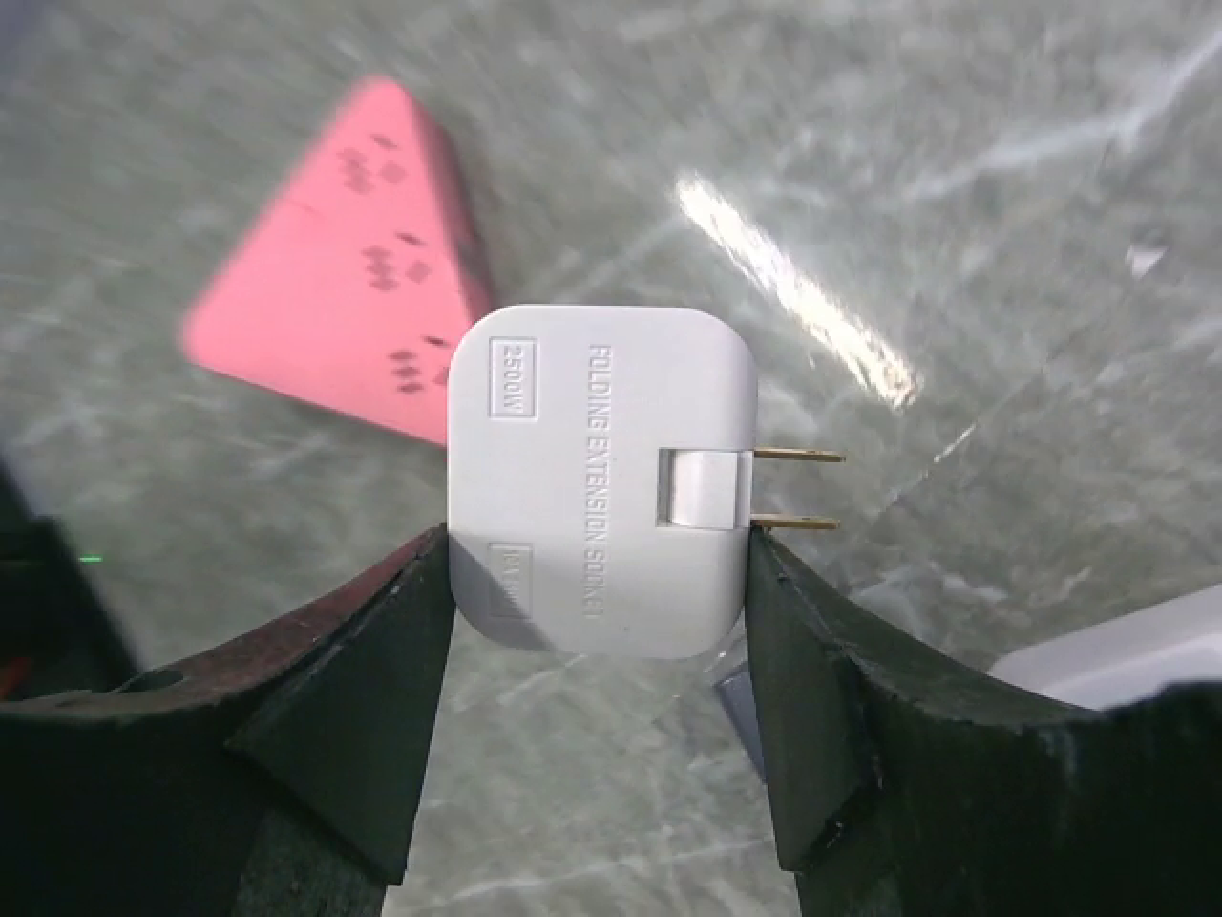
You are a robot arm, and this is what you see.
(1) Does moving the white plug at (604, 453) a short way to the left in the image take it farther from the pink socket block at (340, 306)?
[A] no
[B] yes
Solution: [A]
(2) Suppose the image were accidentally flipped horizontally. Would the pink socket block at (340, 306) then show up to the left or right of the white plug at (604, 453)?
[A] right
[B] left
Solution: [A]
